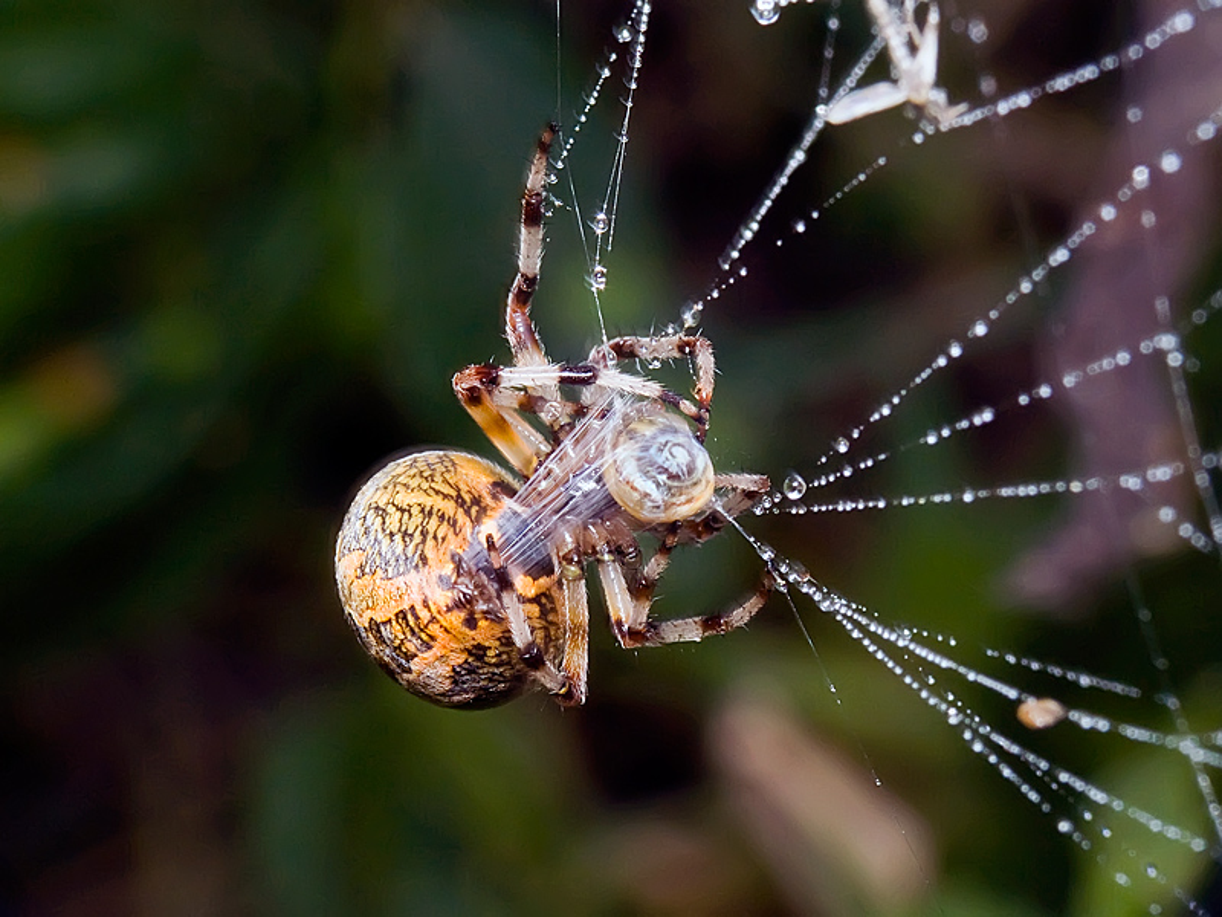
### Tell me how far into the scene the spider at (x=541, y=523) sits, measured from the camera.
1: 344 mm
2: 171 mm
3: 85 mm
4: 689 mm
3: 85 mm

